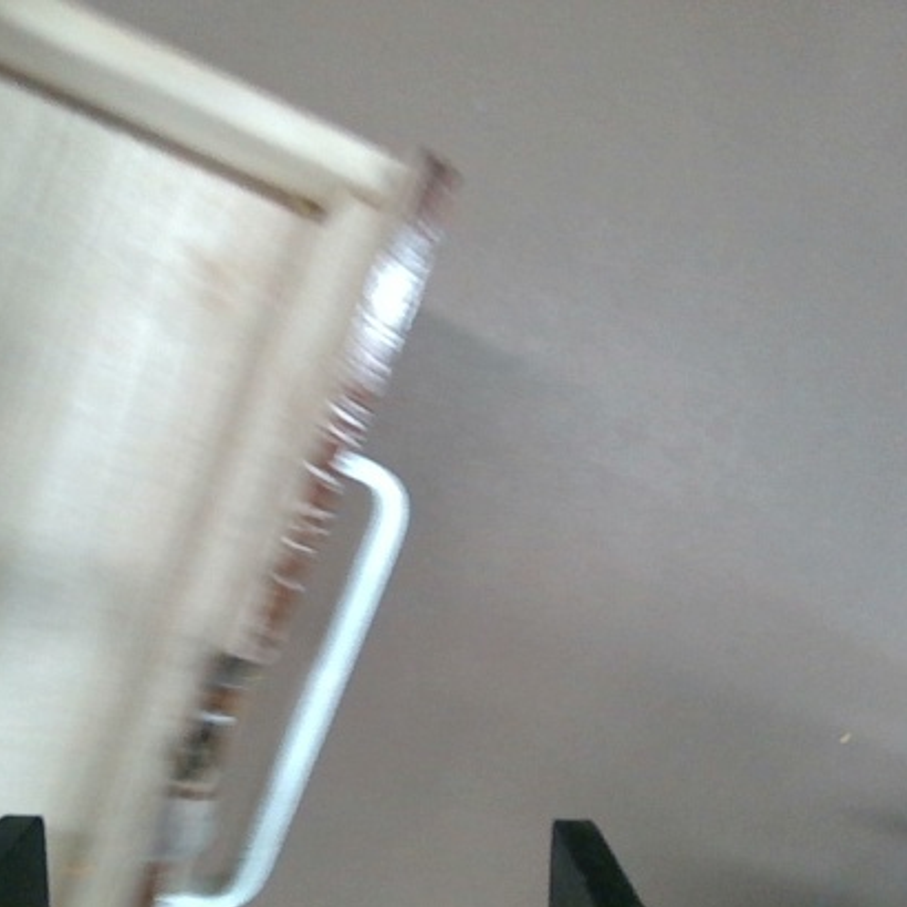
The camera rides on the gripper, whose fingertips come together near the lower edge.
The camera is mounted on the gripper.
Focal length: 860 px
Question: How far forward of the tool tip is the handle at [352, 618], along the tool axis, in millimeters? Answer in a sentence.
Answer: To be level with the handle at [352, 618], the gripper must still advance 272 mm.

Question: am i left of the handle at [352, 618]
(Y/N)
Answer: Y.

